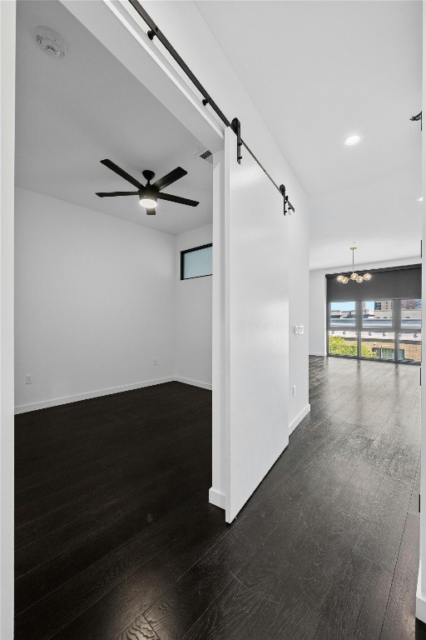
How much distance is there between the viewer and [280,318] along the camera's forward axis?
7.64 ft

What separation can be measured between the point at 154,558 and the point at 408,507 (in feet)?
5.25

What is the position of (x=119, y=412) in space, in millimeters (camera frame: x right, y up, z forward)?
(-1210, -1188, 3453)

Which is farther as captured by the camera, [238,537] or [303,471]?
[303,471]

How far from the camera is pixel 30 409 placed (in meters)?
3.48

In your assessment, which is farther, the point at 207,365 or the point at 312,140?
the point at 207,365

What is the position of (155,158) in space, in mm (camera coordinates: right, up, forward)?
(-602, 1676, 2781)

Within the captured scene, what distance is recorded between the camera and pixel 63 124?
2.29 m

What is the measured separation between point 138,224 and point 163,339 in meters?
2.12

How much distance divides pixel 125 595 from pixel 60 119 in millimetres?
3170

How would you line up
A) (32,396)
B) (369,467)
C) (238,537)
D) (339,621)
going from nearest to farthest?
(339,621) < (238,537) < (369,467) < (32,396)

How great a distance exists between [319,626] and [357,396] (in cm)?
363

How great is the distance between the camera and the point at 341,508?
1.70 m

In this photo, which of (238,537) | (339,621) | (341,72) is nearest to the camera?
(339,621)

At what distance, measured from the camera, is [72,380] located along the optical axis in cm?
390

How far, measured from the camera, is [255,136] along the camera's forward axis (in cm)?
203

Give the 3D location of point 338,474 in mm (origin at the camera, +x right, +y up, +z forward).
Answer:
(966, -1190, 2061)

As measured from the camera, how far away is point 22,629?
3.35 ft

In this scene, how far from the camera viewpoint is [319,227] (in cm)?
491

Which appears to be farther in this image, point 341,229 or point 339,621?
point 341,229

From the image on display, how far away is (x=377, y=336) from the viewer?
7.84 metres

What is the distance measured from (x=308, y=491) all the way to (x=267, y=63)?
2.84 meters

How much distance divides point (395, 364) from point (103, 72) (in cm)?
835
